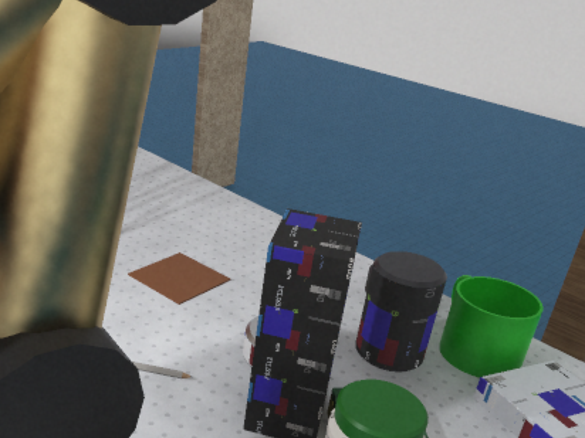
Q1. How far away from the viewer does the can at 399,311 sit?
a. 33.6 centimetres
b. 16.5 centimetres
c. 68.3 centimetres
d. 138.9 centimetres
A1. c.

Q2. Which object has the greater depth, the mug at 487,333 or the box at 300,323?
a. the box
b. the mug
A2. b.

Q3. Find the depth of the point at 541,372.
a. 188.2 centimetres
b. 115.4 centimetres
c. 70.8 centimetres
A3. c.

